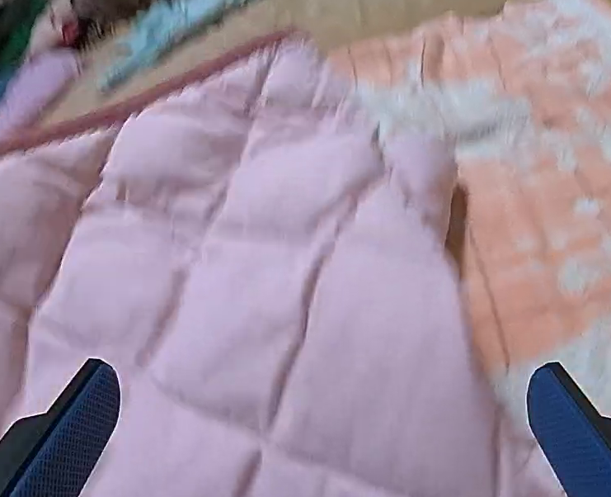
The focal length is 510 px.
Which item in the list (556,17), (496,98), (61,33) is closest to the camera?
(496,98)

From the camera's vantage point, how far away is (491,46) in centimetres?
43.3

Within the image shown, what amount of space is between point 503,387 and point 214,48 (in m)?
0.821

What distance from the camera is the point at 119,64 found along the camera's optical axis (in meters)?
1.041

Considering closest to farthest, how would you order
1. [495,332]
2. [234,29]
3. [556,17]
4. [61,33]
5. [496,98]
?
[495,332] < [496,98] < [556,17] < [234,29] < [61,33]

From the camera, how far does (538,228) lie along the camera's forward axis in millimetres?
265

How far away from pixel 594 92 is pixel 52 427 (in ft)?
1.259

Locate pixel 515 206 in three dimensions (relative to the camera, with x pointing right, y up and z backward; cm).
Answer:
(12.5, 2.4, -28.4)

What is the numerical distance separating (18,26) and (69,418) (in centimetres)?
220.8

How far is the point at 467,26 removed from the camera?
48.2 centimetres

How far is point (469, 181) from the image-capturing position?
317mm

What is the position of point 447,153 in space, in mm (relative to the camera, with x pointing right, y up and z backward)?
(85, 56, -291)

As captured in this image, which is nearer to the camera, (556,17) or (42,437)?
(42,437)

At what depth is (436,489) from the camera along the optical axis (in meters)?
0.138

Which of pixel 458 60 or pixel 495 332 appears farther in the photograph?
pixel 458 60

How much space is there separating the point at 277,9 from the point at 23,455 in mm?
961

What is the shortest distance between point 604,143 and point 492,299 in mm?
142

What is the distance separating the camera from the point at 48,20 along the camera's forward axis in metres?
1.730

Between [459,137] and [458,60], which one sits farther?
[458,60]

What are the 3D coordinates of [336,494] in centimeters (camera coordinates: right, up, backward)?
(0.9, -7.6, -14.3)

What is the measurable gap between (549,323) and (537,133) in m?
0.157

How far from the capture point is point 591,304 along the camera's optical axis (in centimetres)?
21.5

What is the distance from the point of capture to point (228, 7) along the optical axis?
40.64 inches
